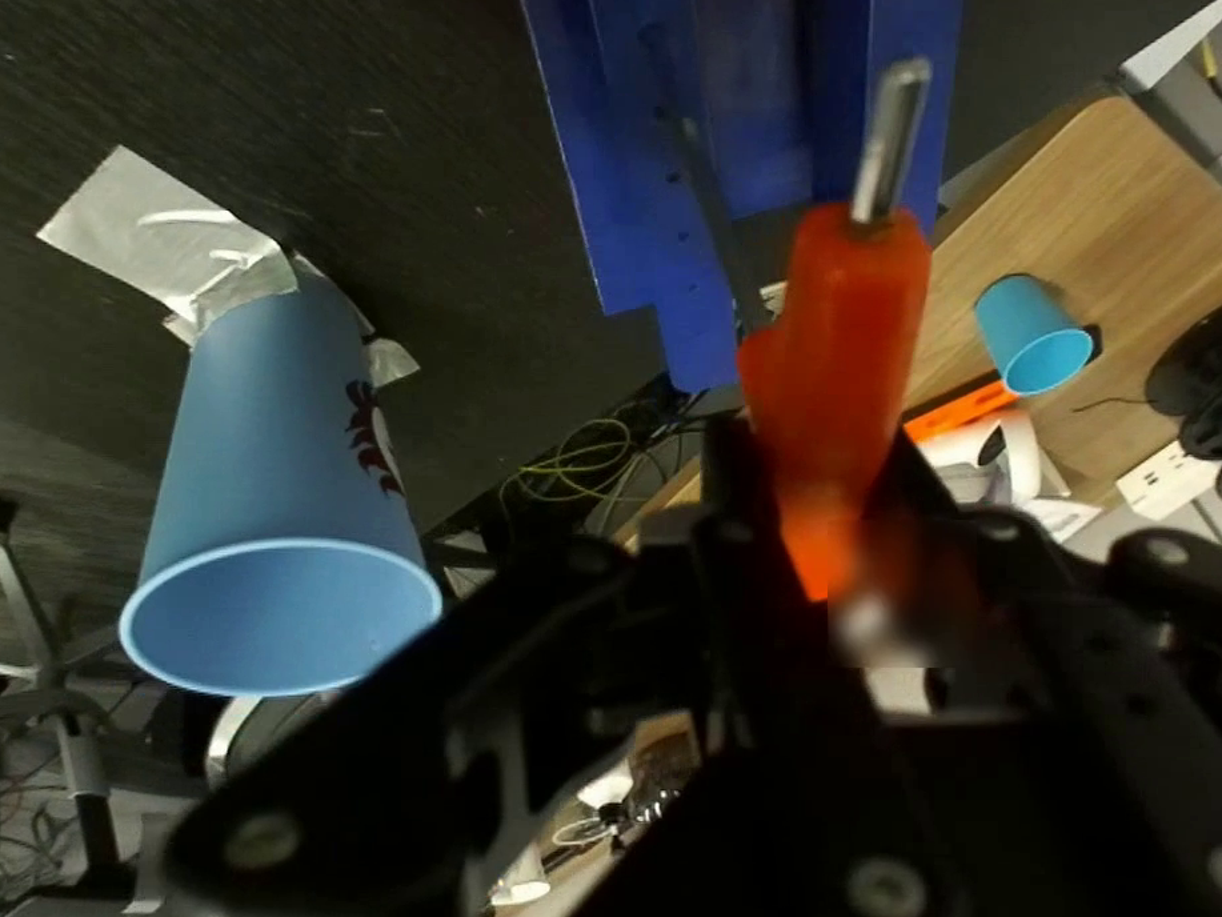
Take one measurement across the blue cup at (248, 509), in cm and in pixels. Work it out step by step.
Actual size ≈ 12.7 cm
Endpoints: (197, 340), (303, 692)
Size in pixels = √((303 - 197)² + (692 - 340)²) = 368 px
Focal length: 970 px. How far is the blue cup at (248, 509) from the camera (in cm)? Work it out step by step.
Depth = focal length × actual size / size in pixels = 970 × 12.7 / 368 = 33.5 cm
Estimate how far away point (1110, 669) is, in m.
0.095
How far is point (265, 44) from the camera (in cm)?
29.7
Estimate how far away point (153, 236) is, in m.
0.338
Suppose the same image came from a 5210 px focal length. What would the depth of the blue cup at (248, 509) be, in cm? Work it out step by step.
Depth = focal length × actual size / size in pixels = 5210 × 12.7 / 368 = 179.8 cm
